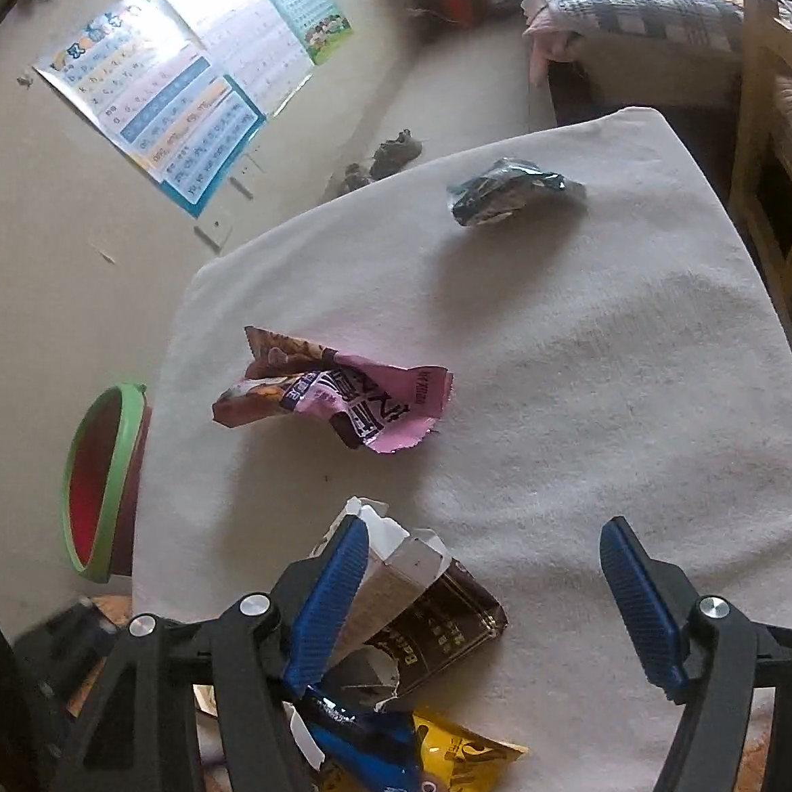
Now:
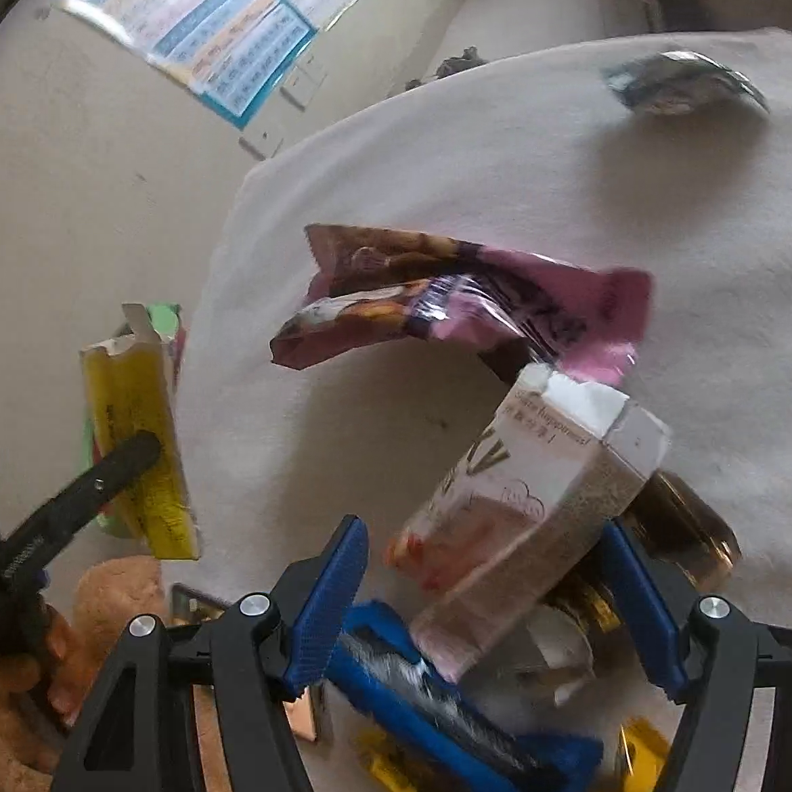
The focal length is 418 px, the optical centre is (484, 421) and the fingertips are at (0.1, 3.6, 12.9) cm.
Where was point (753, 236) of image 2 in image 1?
[552, 317]
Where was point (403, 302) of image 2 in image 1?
[283, 387]
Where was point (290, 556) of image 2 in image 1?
[236, 585]
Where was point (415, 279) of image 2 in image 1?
[298, 372]
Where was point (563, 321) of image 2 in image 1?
[392, 405]
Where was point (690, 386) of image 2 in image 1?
[486, 442]
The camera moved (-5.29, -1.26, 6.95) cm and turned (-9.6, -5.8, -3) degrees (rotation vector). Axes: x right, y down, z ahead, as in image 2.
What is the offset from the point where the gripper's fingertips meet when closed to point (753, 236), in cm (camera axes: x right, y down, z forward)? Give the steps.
In image 1: (552, 317)
Lens distortion: too large to triangulate
Depth by eye ≈ 14.1 cm
Right of the camera ≈ 11.7 cm
Down from the camera ≈ -8.1 cm
From the fingertips = (right, down, depth) - fingertips = (11.7, -8.1, 14.1) - (0.1, 3.6, 12.9) = (11.6, -11.7, 1.2) cm
Between the fingers? no
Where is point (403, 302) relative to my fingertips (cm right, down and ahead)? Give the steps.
In image 1: (283, 387)
Lens distortion: too large to triangulate
Depth by eye ≈ 13.3 cm
Right of the camera ≈ -2.7 cm
Down from the camera ≈ -4.0 cm
From the fingertips = (right, down, depth) - fingertips = (-2.7, -4.0, 13.3) - (0.1, 3.6, 12.9) = (-2.8, -7.6, 0.4) cm
Between the fingers? no
